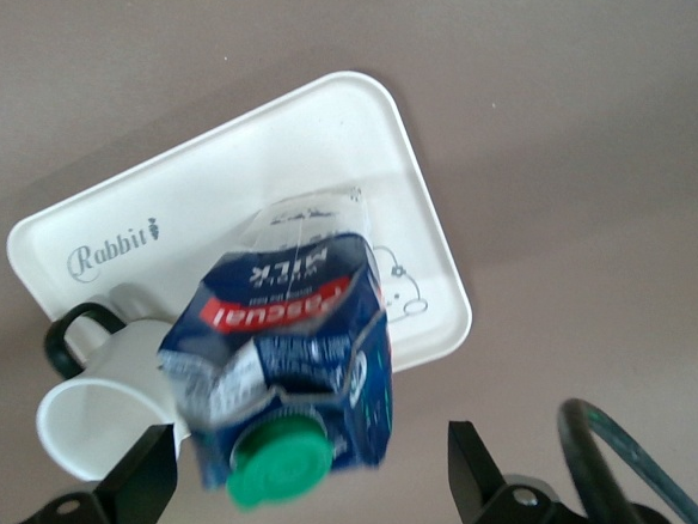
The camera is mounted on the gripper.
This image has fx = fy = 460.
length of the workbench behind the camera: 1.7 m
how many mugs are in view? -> There is one mug.
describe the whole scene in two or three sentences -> A white tray with a rabbit design lies on a plain brownish-grey surface, with a blue milk carton with a green cap over it. A white mug with a black handle lies on its side next to the carton. Black gripper parts show along the bottom edge, with a dark curved cable or tube at the lower right.
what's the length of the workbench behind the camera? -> The workbench behind the camera is 1.7 m long.
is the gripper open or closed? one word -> Open
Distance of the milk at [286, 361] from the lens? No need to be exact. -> 14 centimetres
